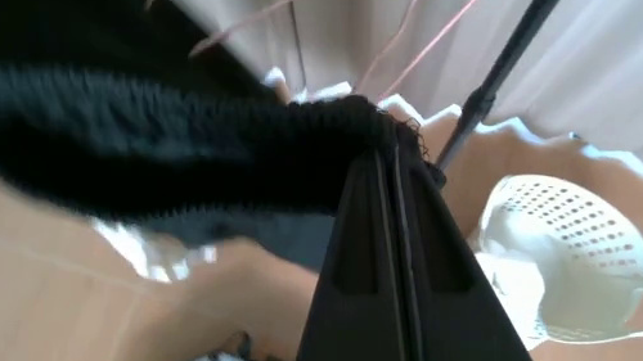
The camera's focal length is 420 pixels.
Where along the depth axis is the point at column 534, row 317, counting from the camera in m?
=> roughly 0.89 meters
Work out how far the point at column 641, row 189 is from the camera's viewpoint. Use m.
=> roughly 1.30 meters
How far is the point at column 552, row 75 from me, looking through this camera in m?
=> roughly 1.03 meters
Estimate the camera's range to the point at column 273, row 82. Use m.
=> roughly 1.44 meters
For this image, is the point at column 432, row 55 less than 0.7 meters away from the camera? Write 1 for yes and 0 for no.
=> 0
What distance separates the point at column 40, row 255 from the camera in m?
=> roughly 1.35 meters
